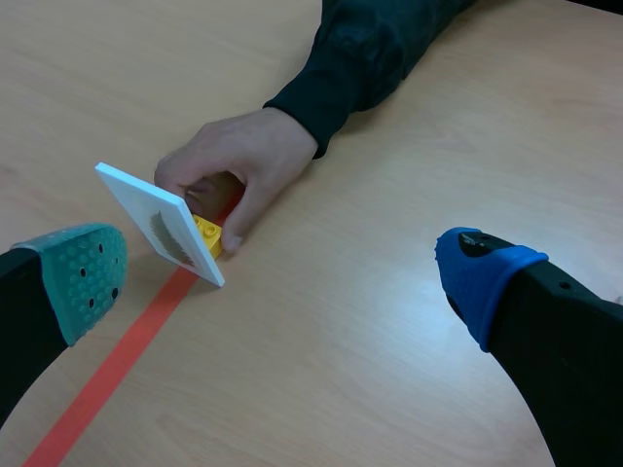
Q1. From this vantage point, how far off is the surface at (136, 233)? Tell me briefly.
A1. I'd say 32.6 centimetres.

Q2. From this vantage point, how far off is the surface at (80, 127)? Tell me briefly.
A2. I'd say 38.0 centimetres.

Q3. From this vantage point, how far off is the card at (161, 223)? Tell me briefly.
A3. I'd say 24.5 centimetres.

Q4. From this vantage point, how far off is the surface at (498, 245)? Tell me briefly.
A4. I'd say 9.0 centimetres.

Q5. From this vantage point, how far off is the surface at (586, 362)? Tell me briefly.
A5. I'd say 6.5 centimetres.

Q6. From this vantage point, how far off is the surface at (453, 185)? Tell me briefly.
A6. I'd say 35.0 centimetres.

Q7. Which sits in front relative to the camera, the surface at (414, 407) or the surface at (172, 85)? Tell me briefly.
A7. The surface at (414, 407) is nearer.

